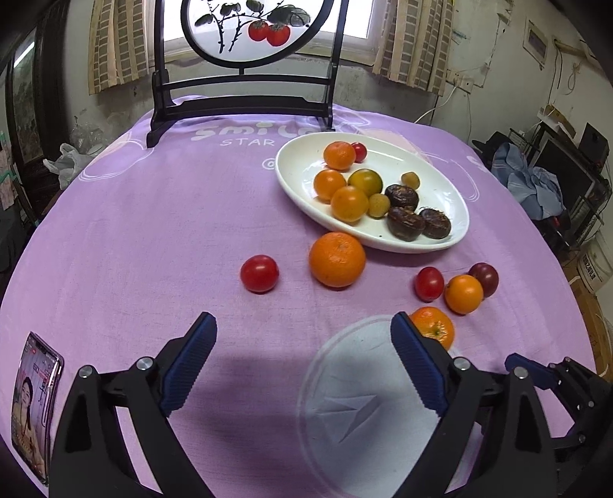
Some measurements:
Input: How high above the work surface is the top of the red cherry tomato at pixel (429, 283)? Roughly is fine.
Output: Its top is 2 cm up.
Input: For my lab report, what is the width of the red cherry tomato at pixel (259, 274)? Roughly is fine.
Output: My estimate is 3 cm.
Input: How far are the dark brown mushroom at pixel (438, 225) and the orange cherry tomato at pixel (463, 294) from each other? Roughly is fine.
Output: It's about 9 cm.
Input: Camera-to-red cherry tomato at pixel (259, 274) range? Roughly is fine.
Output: About 17 cm.
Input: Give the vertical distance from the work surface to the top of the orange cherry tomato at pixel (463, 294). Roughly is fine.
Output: Its top is 3 cm up.
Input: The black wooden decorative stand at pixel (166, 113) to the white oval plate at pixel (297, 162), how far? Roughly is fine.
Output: About 33 cm apart.
